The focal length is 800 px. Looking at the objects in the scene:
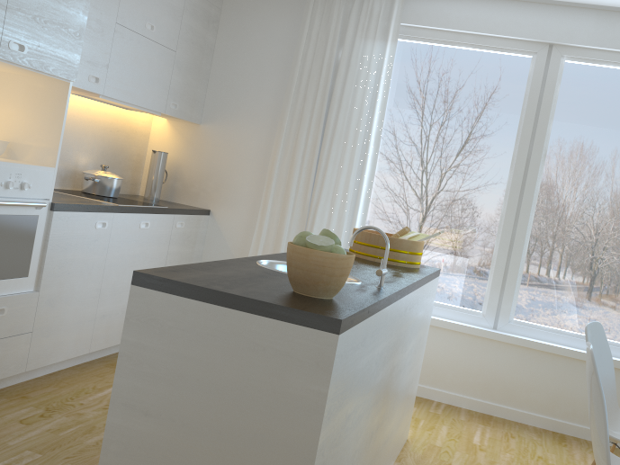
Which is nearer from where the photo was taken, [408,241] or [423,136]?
[408,241]

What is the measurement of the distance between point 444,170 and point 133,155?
2221mm

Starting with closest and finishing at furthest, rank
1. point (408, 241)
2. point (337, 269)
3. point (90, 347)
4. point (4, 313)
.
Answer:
1. point (337, 269)
2. point (4, 313)
3. point (408, 241)
4. point (90, 347)

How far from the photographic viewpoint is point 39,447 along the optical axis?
129 inches

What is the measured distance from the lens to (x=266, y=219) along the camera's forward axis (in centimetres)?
560

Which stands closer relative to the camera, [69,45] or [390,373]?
[390,373]

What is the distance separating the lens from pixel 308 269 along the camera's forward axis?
230 centimetres

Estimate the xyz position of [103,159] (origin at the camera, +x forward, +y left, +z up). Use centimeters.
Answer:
(535, 140, 49)

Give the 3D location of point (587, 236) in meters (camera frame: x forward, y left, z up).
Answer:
(5.22, -1.79, -0.02)

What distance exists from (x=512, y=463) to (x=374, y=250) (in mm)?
1412

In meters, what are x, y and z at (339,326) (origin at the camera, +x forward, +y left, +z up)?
(2.04, -0.08, -0.24)

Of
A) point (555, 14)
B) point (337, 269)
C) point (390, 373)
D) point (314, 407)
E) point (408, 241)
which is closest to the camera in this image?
point (314, 407)

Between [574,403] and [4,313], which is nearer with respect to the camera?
[4,313]

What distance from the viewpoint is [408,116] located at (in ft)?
18.1

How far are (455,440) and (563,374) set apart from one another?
104 cm

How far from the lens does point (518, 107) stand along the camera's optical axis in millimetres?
5318

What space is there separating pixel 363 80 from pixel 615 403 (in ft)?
8.82

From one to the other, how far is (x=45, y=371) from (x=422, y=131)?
289cm

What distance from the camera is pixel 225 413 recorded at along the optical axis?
2.12m

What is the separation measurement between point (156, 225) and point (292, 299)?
2.94m

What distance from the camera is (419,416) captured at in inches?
193

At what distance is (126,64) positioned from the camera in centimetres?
464

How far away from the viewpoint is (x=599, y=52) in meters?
5.15
